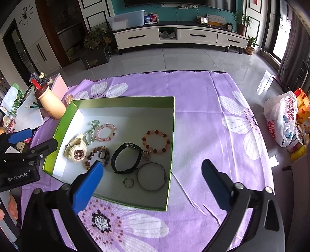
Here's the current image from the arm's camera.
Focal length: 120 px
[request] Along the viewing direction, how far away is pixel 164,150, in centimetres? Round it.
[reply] Around 25 cm.
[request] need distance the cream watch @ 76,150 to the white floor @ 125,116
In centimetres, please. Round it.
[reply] I get 15 cm.
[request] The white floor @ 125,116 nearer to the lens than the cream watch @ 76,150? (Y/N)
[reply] N
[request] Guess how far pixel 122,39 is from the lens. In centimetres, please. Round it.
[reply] Depth: 130 cm.
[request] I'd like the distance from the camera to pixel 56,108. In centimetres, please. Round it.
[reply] The depth is 33 cm.
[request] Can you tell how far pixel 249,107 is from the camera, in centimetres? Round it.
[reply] I'd say 30 cm.
